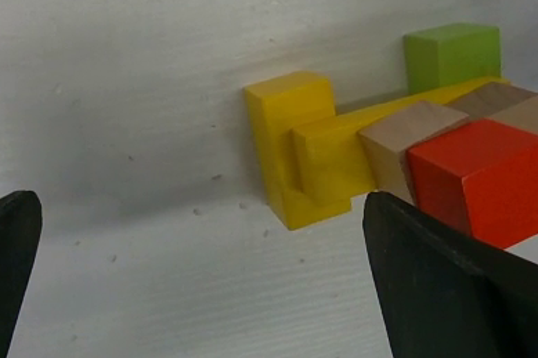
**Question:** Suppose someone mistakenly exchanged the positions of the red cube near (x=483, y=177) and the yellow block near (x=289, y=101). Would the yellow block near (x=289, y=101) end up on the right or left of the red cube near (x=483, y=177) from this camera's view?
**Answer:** Right.

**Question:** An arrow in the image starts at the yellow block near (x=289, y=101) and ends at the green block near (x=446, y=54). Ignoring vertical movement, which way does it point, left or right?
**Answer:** Right.

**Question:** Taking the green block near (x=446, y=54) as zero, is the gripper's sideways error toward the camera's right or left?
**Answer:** Left.

